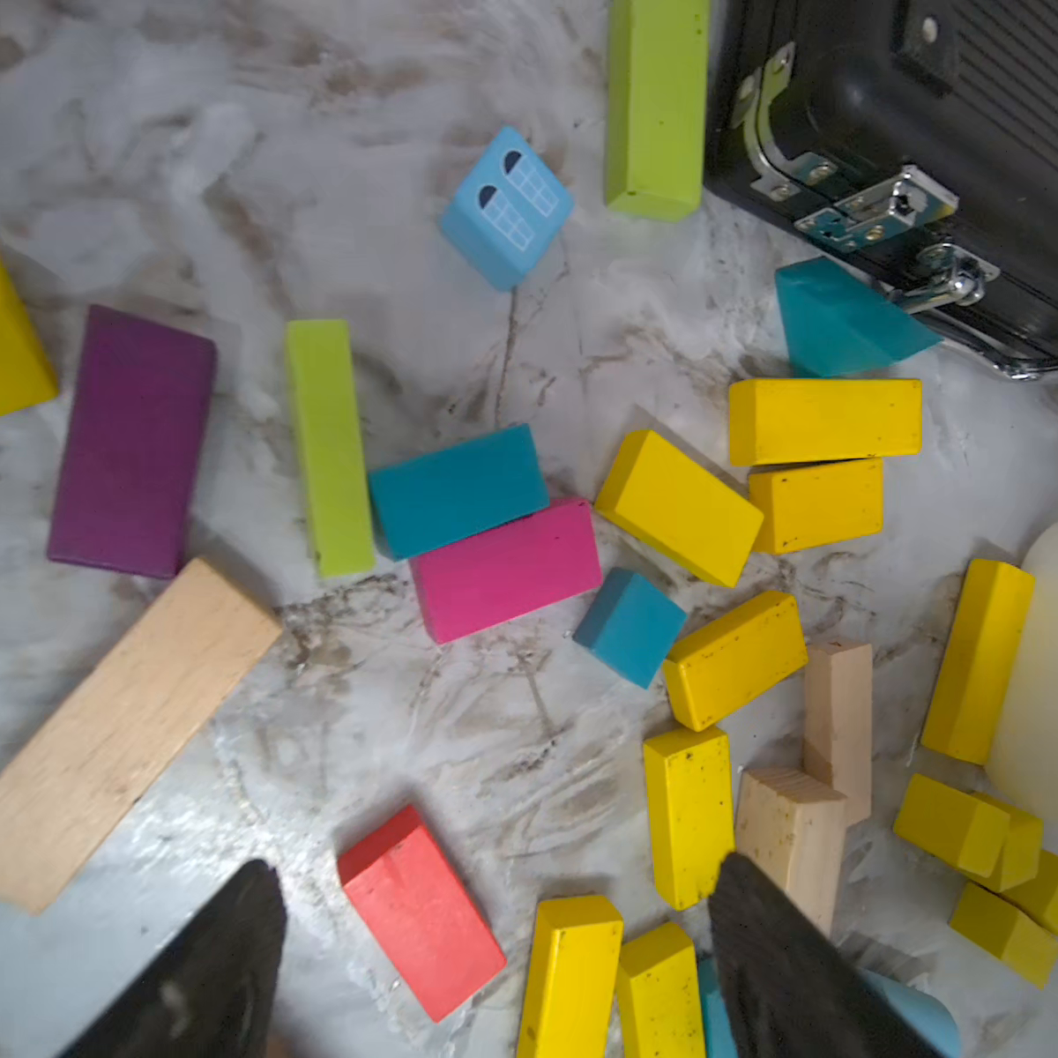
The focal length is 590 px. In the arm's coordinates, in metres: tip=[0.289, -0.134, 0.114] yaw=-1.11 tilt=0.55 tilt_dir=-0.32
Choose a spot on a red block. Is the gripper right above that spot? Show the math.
Red block: pixel (422, 905)
Where the gripper would land: (371, 692)
Gap right in the picture ≈ 0.012 m
Gap up in the picture ≈ -0.062 m
Picture right, in the arm's axes = (cos(yaw), sin(yaw)) = (cos(-1.11), sin(-1.11)) = (0.445, -0.896)
Picture up, in the arm's axes = (-sin(yaw), cos(yaw)) = (0.896, 0.445)
Move = gap right × picture right + gap up × picture up = 0.012 × (0.445, -0.896) + (-0.062) × (0.896, 0.445) = (-0.050, -0.038) m
Goal = tip + move = (0.289, -0.134) + (-0.050, -0.038) = (0.239, -0.172) m
Distance to move = √((-0.050)² + (-0.038)²) = 0.063 m
Lined up (within 0.02 m)? 0.063 ≥ 0.02, so no
